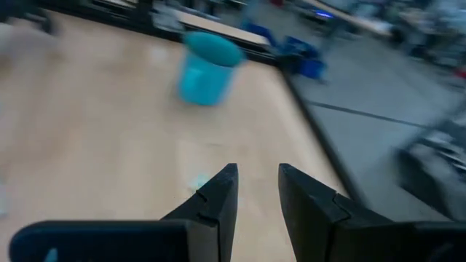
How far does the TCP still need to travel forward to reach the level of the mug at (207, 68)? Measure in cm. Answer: Roughly 29.2 centimeters
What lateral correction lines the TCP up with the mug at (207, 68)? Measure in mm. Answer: Left 53 millimeters
